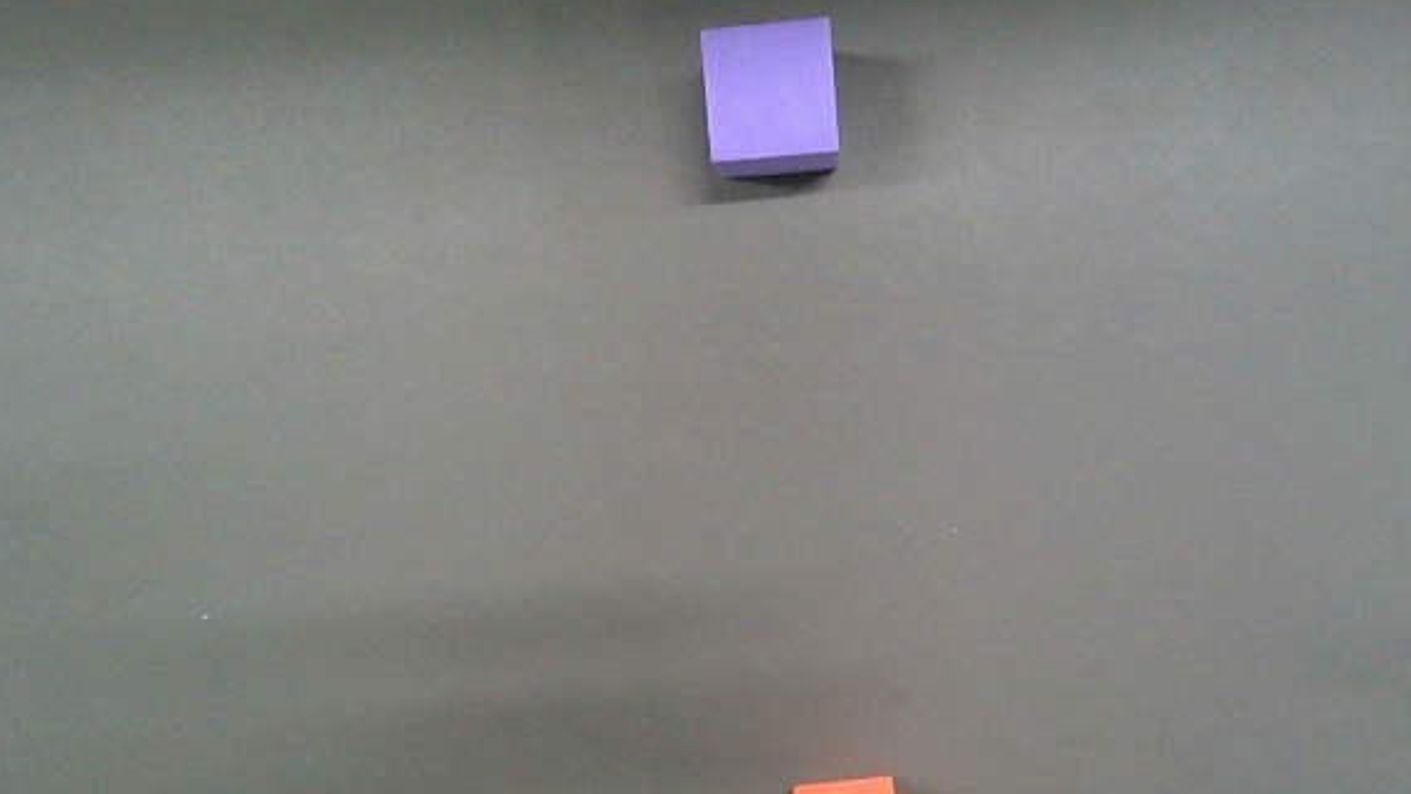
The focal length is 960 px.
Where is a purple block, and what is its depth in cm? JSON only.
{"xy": [765, 70], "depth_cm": 44.7}
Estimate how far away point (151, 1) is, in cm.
50.9
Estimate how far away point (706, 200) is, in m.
0.518
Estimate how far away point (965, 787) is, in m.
0.580
